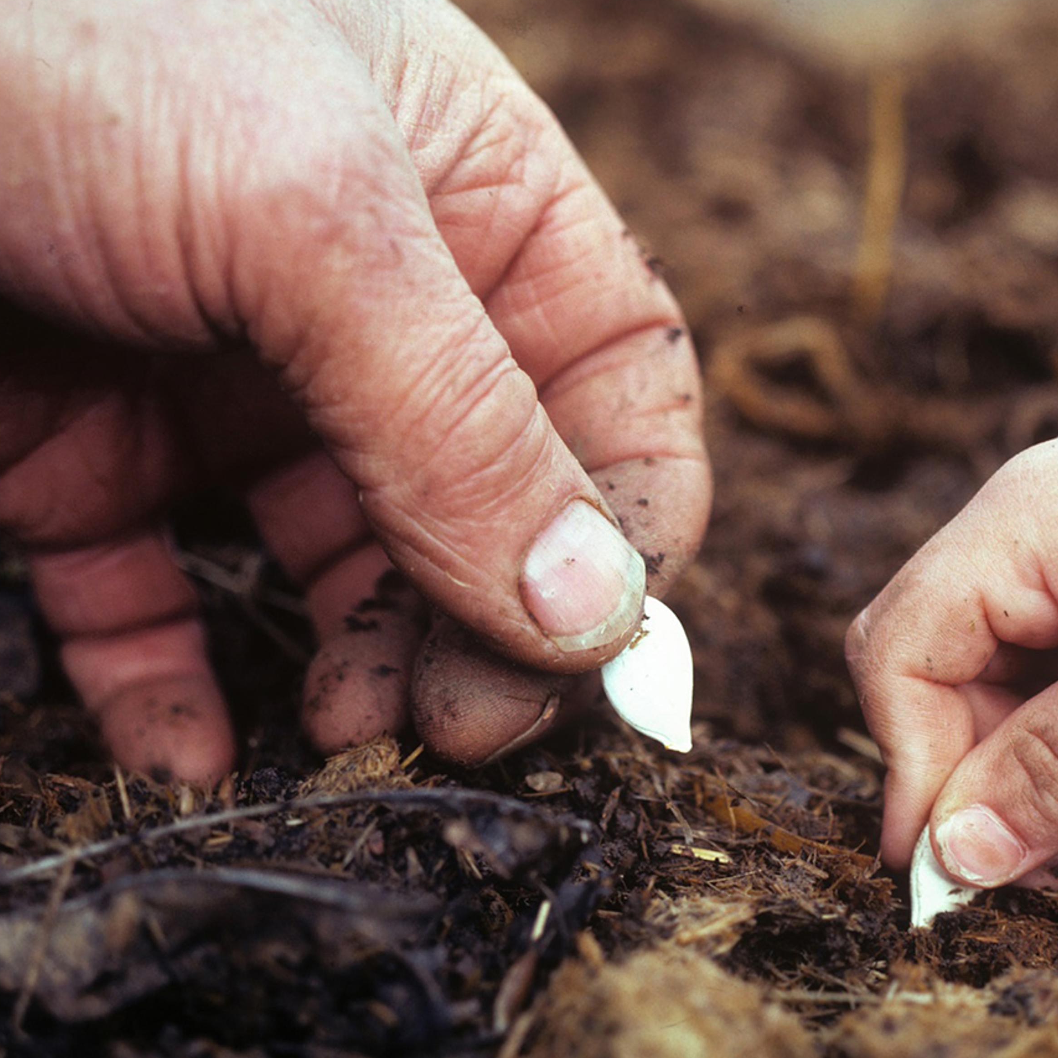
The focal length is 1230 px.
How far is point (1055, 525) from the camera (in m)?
0.096
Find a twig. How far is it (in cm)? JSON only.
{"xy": [881, 194], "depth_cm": 21.4}
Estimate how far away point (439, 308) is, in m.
0.083
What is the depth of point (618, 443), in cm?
11.7
